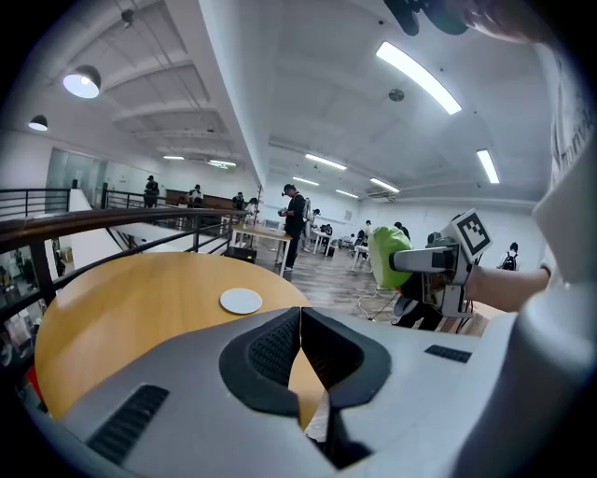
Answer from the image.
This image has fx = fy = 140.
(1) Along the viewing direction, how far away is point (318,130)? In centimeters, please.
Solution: ~350.4 centimeters
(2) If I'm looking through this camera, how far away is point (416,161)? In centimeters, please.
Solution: ~335.5 centimeters
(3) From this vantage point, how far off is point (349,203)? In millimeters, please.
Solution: ~6650 millimeters
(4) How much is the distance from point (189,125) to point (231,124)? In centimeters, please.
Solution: ~429.5 centimeters
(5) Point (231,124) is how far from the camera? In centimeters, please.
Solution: ~150.6 centimeters
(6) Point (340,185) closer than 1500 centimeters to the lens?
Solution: Yes
